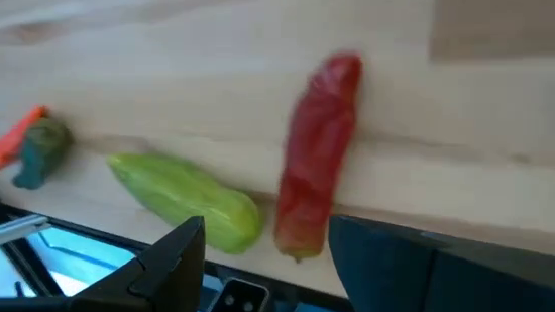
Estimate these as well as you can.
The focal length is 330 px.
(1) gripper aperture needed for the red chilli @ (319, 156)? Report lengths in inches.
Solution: 1.2 inches.
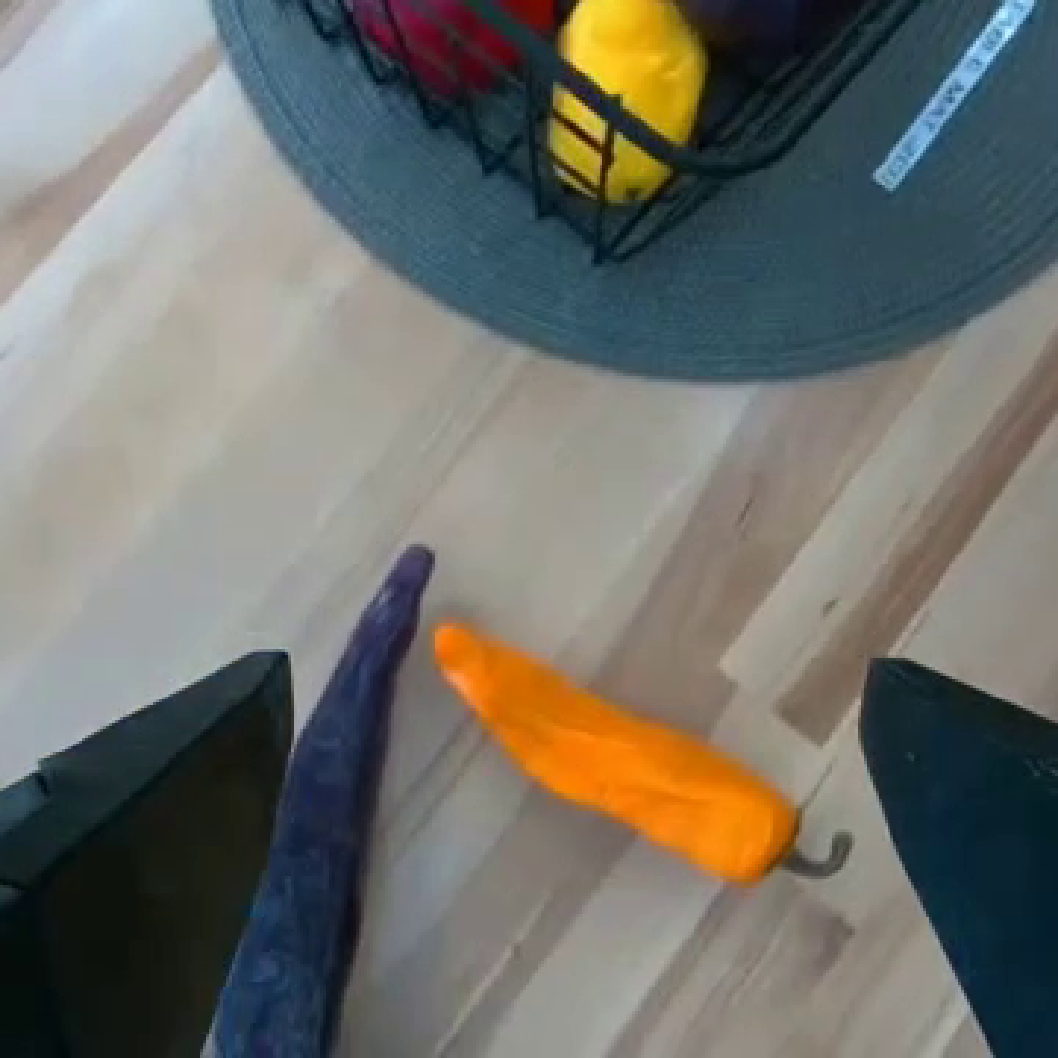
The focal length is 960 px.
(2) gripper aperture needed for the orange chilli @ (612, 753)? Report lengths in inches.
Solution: 1.3 inches.
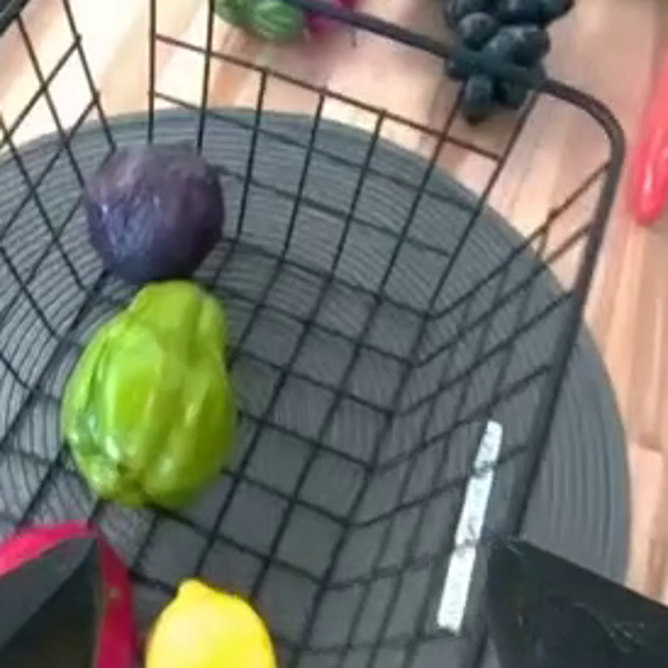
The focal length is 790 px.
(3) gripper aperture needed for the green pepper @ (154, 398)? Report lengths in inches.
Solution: 2.5 inches.
